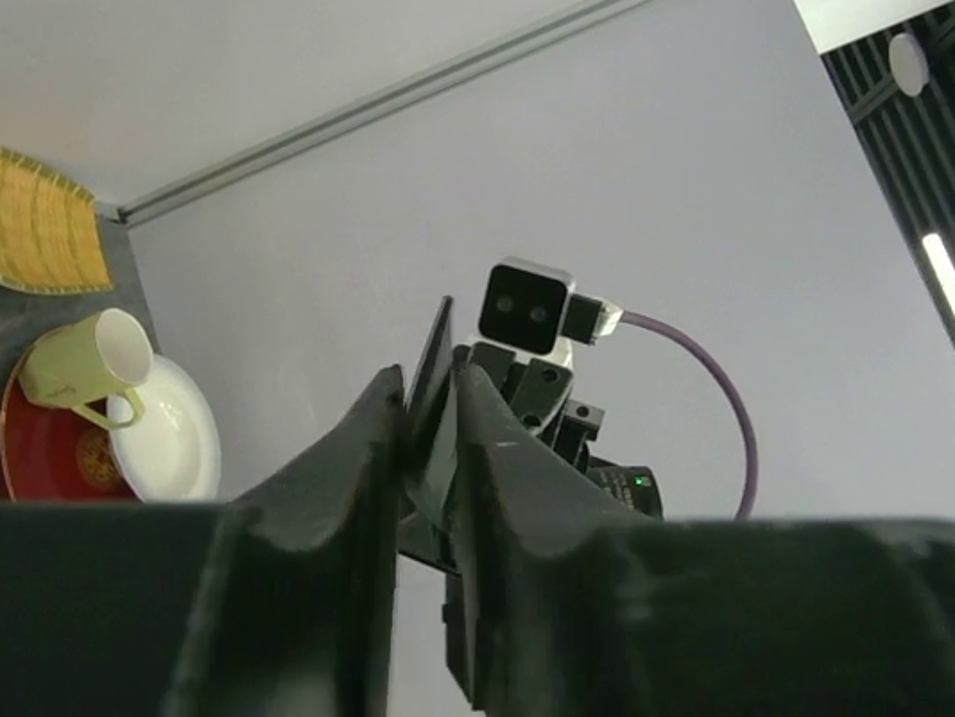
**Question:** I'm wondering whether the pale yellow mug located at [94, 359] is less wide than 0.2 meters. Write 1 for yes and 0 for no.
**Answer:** 1

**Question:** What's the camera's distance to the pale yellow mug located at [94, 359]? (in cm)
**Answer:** 67.9 centimeters

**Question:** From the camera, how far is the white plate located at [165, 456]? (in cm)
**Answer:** 86.2 centimeters

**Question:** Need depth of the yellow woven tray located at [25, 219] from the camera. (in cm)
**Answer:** 79.5 centimeters

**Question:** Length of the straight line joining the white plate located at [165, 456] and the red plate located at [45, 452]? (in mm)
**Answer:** 171 millimeters

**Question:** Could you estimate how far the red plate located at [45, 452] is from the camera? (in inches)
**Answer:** 27.9 inches

